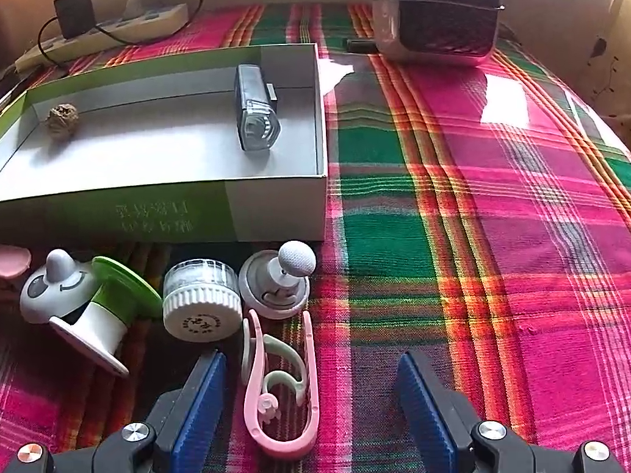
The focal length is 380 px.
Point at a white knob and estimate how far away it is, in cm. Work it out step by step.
Pixel: (296, 258)
Edges: (278, 259), (315, 259)
Span in the image = 315 - 278 = 37 px
Actual span: about 1.2 cm
Depth = focal length * actual span / span in the image = 380 * 1.2 / 37 = 12.3 cm
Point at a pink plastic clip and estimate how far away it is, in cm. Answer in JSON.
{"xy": [259, 401], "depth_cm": 10.5}
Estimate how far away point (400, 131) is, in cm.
21.5
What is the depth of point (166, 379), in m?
0.122
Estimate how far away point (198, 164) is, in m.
0.194
